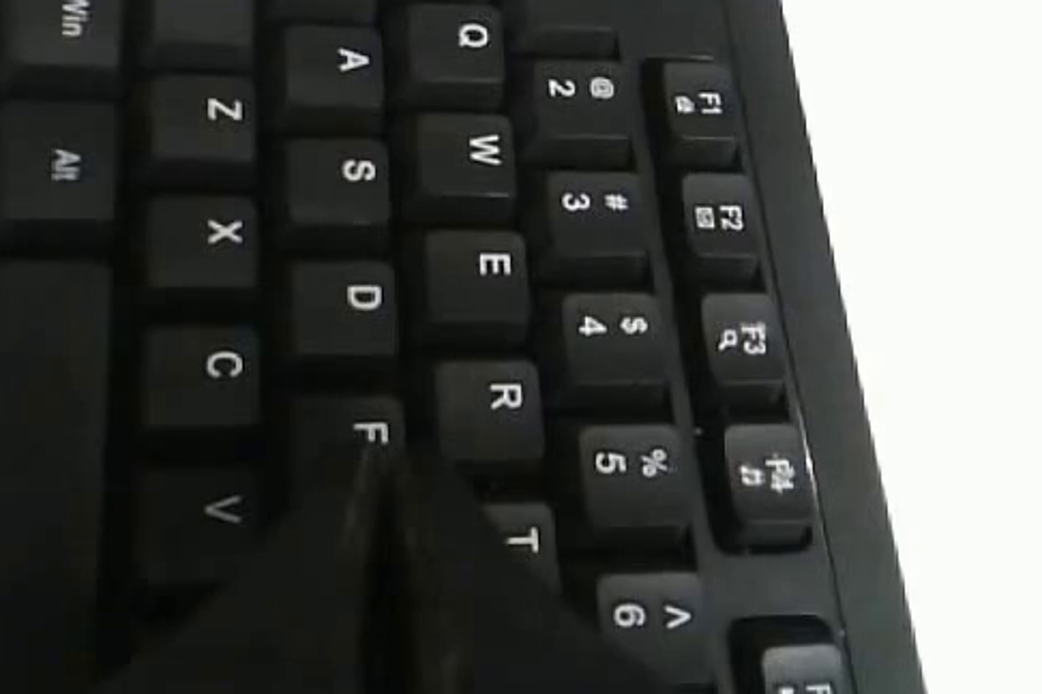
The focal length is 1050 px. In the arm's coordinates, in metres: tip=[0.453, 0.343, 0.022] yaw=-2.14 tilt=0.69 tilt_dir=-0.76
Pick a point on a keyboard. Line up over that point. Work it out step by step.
Keyboard: pixel (281, 144)
Going straight down, the gripper lands at: (365, 578)
Offset right in the image ≈ -0.012 m
Offset up in the image ≈ 0.058 m
Image right, in the arm's axes = (cos(yaw), sin(yaw)) = (cos(-2.14), sin(-2.14)) = (-0.539, -0.842)
Image up, in the arm's axes = (-sin(yaw), cos(yaw)) = (0.842, -0.539)
Move = offset right · image right + offset up · image up = -0.012 · (-0.539, -0.842) + 0.058 · (0.842, -0.539) = (0.055, -0.021) m
Target = tip + move = (0.453, 0.343) + (0.055, -0.021) = (0.508, 0.322) m
Distance to move = √(0.055² + (-0.021)²) = 0.059 m
Lined up before the move (within 0.02 m)? 0.059 ≥ 0.02, so no
